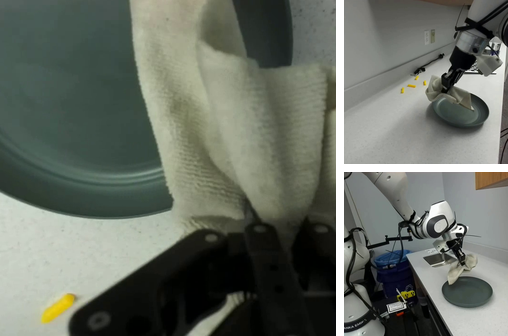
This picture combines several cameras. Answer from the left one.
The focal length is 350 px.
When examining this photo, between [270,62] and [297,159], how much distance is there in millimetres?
126

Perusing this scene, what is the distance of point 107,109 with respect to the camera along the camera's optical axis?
277 millimetres

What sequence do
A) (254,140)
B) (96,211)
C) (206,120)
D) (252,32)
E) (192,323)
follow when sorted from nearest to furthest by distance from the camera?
(192,323) < (254,140) < (206,120) < (252,32) < (96,211)

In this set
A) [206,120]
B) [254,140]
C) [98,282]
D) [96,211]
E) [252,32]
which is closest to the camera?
[254,140]

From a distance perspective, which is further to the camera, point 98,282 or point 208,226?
point 98,282

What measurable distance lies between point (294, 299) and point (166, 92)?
10.4 cm

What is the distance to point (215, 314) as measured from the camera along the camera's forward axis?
0.12 meters

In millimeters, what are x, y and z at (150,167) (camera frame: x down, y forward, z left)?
(0, 307, 15)

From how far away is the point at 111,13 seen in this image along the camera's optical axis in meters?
0.23

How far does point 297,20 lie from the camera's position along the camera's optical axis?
23.9 cm

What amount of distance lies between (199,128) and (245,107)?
0.092ft

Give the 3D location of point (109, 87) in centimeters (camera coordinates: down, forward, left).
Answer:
(-6.0, 26.6, 4.3)

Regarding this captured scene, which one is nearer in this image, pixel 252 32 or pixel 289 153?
pixel 289 153

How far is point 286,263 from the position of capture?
3.82 inches

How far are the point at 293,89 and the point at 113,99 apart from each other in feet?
0.55

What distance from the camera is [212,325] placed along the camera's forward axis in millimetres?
120

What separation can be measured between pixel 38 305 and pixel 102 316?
404 millimetres

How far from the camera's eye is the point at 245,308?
9.0 centimetres

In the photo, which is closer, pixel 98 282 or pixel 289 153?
pixel 289 153

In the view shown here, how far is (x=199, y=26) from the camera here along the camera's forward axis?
144 millimetres

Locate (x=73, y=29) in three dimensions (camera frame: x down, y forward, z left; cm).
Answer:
(-9.3, 24.1, 6.2)

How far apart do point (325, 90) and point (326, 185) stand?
40 millimetres

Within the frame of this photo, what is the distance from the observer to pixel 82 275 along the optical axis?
1.341 feet
